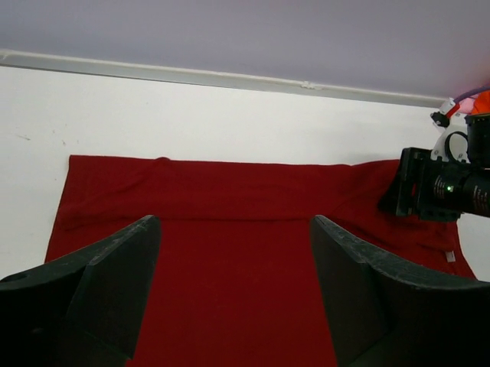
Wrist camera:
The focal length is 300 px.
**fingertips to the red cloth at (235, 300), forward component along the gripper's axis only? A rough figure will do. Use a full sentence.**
Moving straight along its axis, the tool tip reaches the level of the red cloth after 2 inches.

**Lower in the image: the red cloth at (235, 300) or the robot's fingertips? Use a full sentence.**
In the image, the red cloth at (235, 300) appears lower than the robot's fingertips.

